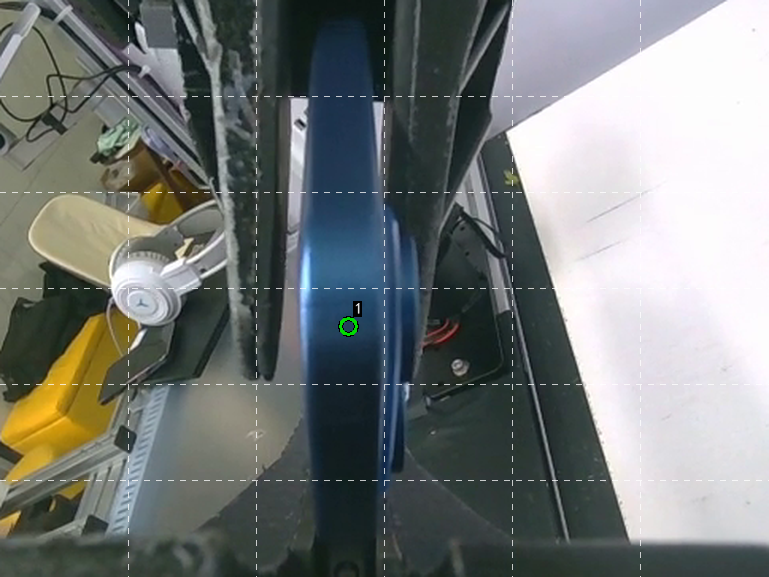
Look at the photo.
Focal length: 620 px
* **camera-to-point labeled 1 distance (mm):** 56
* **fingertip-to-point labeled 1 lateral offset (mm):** right: 1
